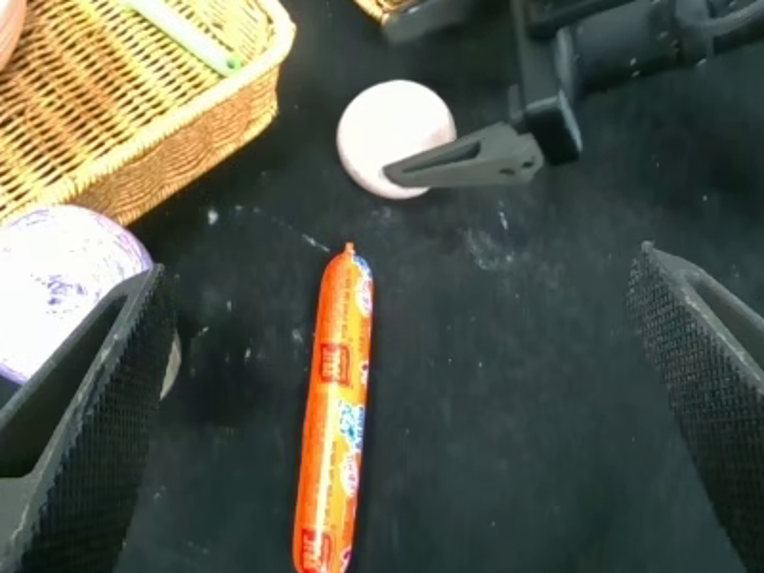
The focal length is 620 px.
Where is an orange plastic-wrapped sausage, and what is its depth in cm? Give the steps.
Position in the image: (327, 503)
Opposite edges: (307, 419), (362, 425)
Size in pixels = √((362 − 307)² + (425 − 419)²) = 55 px
True size ≈ 2.7 cm
Distance from the camera = focal length × true size / size in pixels = 620 × 2.7 / 55 = 30.4 cm
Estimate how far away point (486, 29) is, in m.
0.429
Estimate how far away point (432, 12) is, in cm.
33.6
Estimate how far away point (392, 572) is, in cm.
31.1
